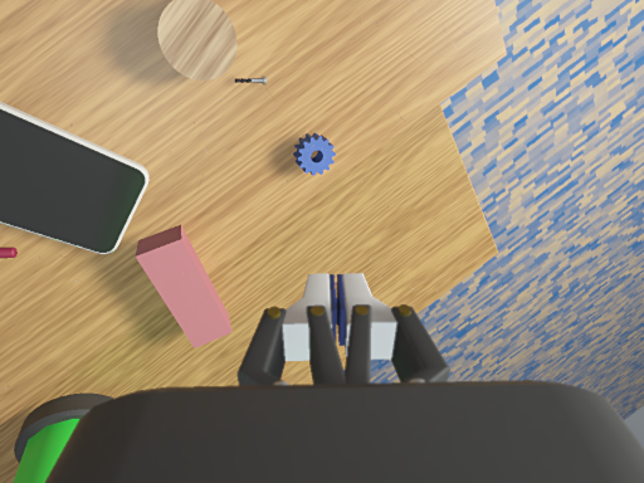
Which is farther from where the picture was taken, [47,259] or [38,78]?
[47,259]

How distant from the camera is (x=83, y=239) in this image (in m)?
0.266

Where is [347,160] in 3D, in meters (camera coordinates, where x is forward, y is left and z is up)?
(0.313, -0.022, 0.068)

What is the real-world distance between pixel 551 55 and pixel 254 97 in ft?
5.141

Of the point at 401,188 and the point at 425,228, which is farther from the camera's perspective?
the point at 425,228

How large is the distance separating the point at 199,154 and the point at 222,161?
0.055 feet

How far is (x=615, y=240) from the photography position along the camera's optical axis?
2095 millimetres

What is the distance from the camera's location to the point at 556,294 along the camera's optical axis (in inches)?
84.82

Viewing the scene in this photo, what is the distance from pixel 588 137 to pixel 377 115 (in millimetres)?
1800

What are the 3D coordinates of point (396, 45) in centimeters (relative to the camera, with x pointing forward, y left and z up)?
(28.2, -5.6, 14.8)

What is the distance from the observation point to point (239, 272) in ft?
1.085

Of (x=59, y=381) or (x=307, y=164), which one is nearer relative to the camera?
(x=307, y=164)

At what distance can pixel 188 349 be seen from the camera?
0.351 meters

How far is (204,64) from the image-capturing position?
0.752ft

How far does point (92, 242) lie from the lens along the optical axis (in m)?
0.269

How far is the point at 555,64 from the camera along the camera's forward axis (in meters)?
1.423

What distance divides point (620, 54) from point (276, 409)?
6.642 ft

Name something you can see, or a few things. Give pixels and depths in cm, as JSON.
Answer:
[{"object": "cylinder", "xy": [198, 38], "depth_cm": 22.2}, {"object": "block", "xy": [184, 284], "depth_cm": 29.0}, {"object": "gear", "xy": [318, 159], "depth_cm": 29.5}, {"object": "phone", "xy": [64, 184], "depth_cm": 24.6}, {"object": "bolt", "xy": [252, 79], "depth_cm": 25.7}]
